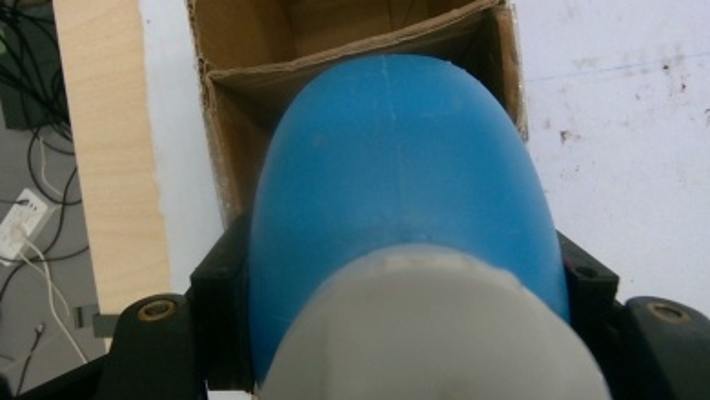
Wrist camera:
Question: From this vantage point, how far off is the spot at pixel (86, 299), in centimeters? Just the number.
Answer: 108.6

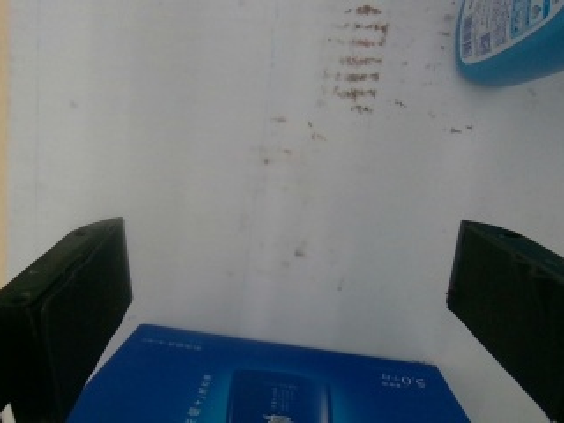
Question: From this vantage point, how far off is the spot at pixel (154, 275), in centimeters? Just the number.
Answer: 30.7

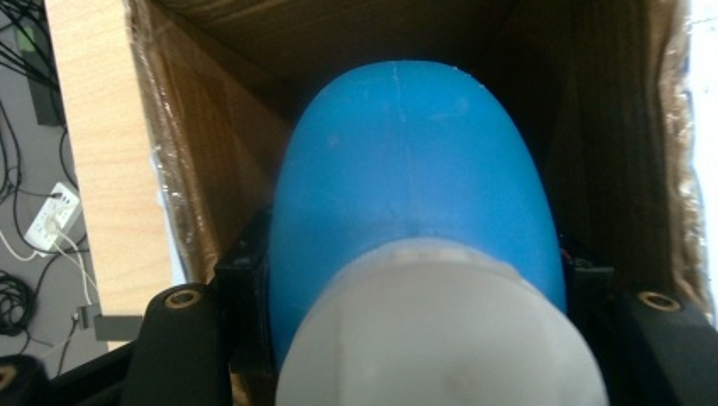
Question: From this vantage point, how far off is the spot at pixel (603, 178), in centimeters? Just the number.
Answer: 8.5

